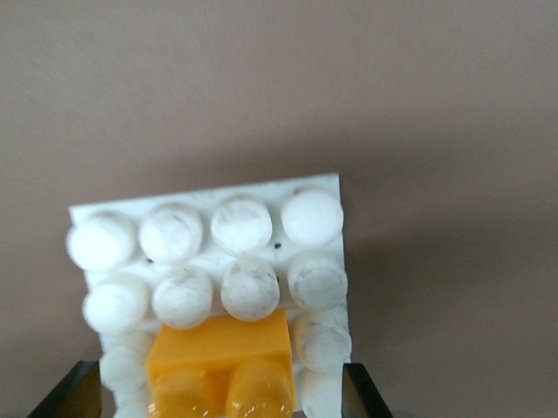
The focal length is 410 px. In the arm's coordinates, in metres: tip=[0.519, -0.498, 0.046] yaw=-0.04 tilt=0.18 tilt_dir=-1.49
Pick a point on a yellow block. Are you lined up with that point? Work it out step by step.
Yellow block: pixel (220, 378)
Where the gripper would land: (223, 372)
Offset right in the picture ≈ 0.000 m
Offset up in the picture ≈ 0.007 m
Picture right, in the arm's axes = (cos(yaw), sin(yaw)) = (cos(-0.04), sin(-0.04)) = (0.999, -0.040)
Picture up, in the arm's axes = (-sin(yaw), cos(yaw)) = (0.040, 0.999)
Move = offset right × picture right + offset up × picture up = 0.000 × (0.999, -0.040) + 0.007 × (0.040, 0.999) = (0.000, 0.007) m
Target = tip + move = (0.519, -0.498) + (0.000, 0.007) = (0.519, -0.491) m
Distance to move = √(0.000² + 0.007²) = 0.007 m
Lined up (within 0.02 m)? 0.007 < 0.02, so yes
